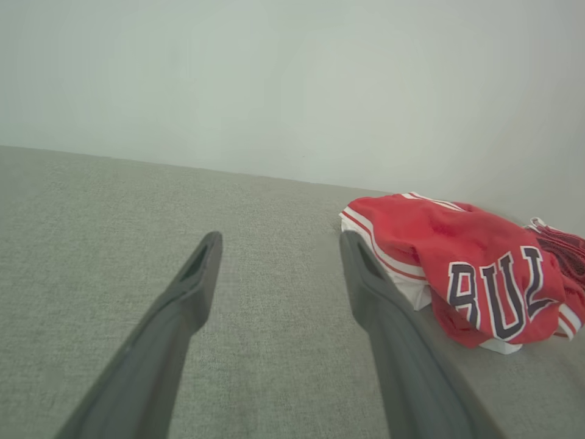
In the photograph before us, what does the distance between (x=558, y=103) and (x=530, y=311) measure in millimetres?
789

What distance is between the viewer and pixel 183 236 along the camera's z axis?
0.865 ft

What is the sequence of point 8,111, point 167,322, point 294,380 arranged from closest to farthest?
point 167,322
point 294,380
point 8,111

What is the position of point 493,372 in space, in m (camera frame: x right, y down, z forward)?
(0.162, 0.123, 0.231)

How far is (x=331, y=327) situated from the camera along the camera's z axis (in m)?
0.221

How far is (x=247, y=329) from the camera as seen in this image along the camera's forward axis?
200 millimetres

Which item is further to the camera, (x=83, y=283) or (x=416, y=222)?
(x=416, y=222)

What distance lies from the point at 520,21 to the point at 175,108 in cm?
71.0

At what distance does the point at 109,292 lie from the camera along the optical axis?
0.195m

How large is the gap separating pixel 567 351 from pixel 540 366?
0.056 meters

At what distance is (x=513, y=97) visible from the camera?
0.688 meters

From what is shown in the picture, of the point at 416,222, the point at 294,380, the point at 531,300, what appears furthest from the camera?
the point at 416,222

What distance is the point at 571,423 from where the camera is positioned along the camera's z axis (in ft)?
0.699

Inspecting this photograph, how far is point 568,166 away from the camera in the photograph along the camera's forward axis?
2.759 ft

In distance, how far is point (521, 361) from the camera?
0.249 m

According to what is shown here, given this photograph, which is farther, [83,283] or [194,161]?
[194,161]

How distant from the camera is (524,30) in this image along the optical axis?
2.022ft

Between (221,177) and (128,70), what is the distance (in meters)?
0.267

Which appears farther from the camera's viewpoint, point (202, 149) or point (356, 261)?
point (202, 149)

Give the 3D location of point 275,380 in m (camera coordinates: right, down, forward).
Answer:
(-0.011, 0.101, 0.178)

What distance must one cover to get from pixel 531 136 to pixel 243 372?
0.914 metres

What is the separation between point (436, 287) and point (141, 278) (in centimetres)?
22.1

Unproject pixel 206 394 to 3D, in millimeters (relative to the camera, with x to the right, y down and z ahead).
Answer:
(-49, 101, 160)
